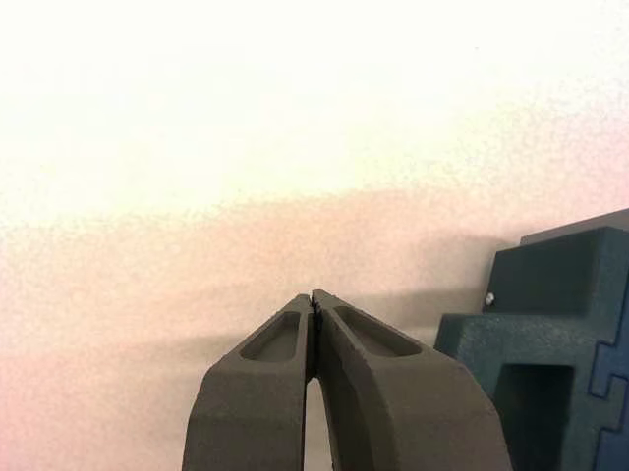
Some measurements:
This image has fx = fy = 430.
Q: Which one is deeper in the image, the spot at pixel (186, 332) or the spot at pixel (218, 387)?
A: The spot at pixel (186, 332)
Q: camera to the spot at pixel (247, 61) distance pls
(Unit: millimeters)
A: Roughly 232 mm
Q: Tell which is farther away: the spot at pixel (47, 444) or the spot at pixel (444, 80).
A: The spot at pixel (444, 80)
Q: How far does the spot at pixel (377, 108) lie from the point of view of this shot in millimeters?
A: Roughly 232 mm
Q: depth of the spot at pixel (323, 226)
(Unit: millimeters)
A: Roughly 221 mm
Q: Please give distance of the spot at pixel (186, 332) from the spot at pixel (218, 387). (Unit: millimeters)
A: Roughly 142 mm
